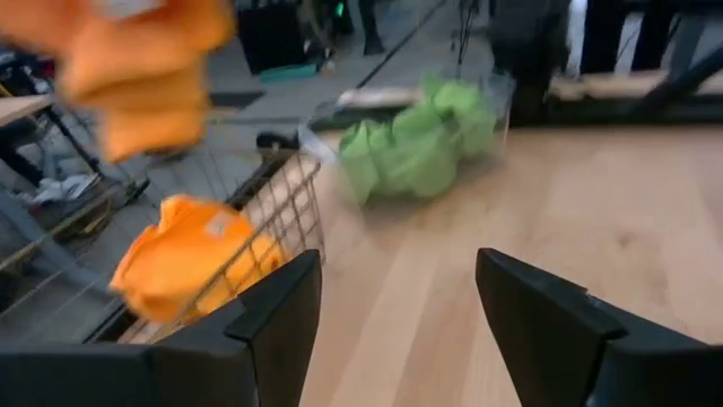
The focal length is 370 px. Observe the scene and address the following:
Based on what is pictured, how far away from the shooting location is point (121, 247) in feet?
7.239

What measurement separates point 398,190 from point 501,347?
1.148ft

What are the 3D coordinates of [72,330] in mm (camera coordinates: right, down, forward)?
(-1388, 587, 1725)

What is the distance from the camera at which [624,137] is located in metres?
0.477

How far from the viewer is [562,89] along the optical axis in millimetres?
576

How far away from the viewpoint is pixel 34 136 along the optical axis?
2886 millimetres

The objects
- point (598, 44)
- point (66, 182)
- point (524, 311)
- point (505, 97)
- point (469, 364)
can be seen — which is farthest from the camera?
point (66, 182)

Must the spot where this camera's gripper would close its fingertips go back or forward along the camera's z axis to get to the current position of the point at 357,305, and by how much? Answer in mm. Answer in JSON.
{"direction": "forward", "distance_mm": 250}

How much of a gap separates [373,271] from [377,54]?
4.303 metres

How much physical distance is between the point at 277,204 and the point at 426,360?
32.0 centimetres

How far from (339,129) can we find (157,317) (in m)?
0.432

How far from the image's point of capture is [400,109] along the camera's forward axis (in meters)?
0.655

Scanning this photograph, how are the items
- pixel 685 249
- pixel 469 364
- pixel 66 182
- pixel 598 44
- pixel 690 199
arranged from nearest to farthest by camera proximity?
pixel 469 364 → pixel 685 249 → pixel 690 199 → pixel 598 44 → pixel 66 182

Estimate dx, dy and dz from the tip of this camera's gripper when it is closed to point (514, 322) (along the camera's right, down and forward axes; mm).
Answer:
(25, 8, -25)

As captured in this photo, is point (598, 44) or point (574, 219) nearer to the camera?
point (574, 219)

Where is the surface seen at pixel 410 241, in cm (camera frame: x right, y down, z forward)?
(5.2, 3.8, 41.3)

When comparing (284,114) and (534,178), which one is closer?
(534,178)

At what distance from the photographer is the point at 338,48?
4973 millimetres

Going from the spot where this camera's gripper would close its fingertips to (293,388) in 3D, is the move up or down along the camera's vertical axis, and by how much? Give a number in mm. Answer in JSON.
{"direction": "down", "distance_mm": 21}

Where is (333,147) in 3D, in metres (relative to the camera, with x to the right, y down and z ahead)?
(-0.053, -0.103, 0.632)

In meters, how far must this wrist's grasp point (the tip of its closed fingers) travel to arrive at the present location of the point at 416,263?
0.281

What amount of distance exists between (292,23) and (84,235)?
3139 millimetres

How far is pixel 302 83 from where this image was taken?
162.24 inches

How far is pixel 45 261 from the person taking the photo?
6.739ft

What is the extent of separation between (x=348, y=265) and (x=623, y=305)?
254 mm

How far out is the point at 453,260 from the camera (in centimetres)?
37.6
